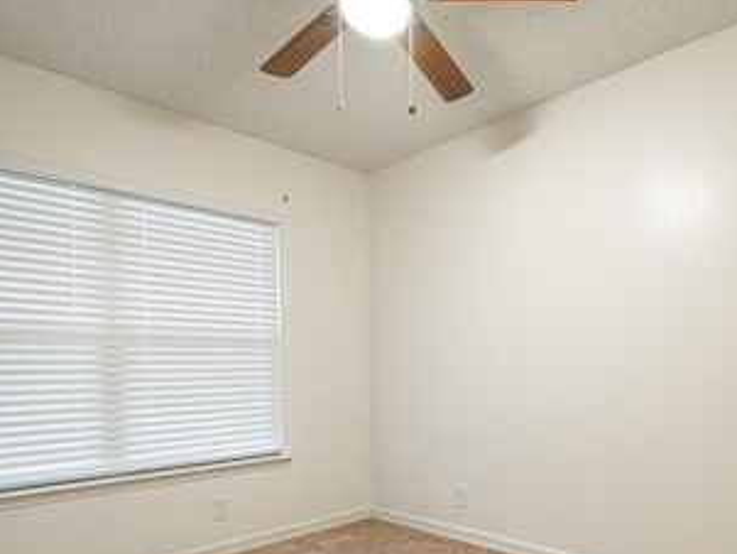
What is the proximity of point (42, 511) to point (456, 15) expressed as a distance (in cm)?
285

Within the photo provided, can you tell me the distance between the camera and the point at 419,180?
12.0ft

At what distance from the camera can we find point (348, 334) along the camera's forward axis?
387 cm

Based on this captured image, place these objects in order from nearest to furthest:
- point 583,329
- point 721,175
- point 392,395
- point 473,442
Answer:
1. point 721,175
2. point 583,329
3. point 473,442
4. point 392,395

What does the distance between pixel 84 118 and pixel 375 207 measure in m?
1.68

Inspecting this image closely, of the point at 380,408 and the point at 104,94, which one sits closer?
the point at 104,94

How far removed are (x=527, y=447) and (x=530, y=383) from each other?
1.16 ft

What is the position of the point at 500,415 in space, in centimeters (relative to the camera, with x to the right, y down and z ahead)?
(79, 81, 293)

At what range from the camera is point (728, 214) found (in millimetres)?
2064

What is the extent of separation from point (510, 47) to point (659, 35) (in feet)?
2.13

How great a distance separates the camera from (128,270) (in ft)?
10.5

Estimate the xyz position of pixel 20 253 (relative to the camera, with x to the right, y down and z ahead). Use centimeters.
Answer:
(-150, -5, 293)

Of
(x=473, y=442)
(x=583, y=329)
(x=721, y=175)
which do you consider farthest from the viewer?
(x=473, y=442)

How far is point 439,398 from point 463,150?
1538 mm

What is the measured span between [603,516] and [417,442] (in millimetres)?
1386

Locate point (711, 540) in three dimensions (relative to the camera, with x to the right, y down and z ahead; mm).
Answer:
(1478, 1131, 1906)

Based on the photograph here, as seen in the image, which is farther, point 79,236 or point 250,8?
point 79,236

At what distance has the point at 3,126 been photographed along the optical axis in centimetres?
295

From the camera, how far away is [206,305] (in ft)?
11.2

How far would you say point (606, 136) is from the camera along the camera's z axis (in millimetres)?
2594

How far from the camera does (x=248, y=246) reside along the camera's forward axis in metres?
3.60

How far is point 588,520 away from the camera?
2384 mm

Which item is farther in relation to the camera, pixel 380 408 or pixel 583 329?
pixel 380 408
